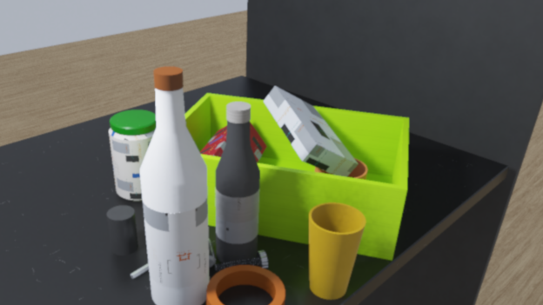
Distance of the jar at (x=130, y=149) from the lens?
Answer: Roughly 78.9 cm
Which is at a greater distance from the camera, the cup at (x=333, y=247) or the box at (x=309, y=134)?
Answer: The box
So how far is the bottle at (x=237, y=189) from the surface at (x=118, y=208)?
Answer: Roughly 18.9 cm
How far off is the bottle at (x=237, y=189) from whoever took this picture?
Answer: Roughly 64.4 cm
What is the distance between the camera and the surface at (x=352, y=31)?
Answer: Roughly 120.3 cm
